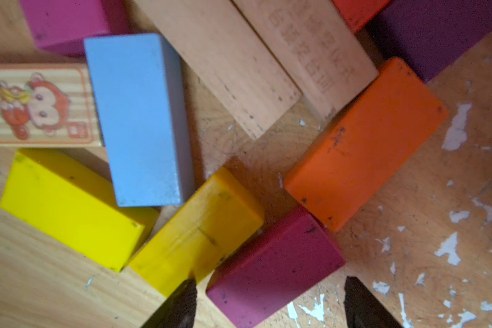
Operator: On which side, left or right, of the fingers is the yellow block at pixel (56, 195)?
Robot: Hmm, left.
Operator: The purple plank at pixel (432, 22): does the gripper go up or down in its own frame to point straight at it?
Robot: It's up.
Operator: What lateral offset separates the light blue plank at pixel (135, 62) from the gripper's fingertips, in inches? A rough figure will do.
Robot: 2 in to the left.
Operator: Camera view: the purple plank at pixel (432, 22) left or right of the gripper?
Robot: Confirmed: right.
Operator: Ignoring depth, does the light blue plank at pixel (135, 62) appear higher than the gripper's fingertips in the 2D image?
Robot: Yes.
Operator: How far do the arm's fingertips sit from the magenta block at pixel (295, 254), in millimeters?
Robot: 21 mm from the fingertips.
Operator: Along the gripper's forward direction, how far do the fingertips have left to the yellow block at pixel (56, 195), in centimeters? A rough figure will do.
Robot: 1 cm ahead.
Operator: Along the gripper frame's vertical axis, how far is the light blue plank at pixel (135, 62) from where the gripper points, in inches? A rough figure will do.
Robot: Shift 3 in up.
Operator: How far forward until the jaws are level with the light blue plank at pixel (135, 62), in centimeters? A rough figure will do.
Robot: It's 2 cm.
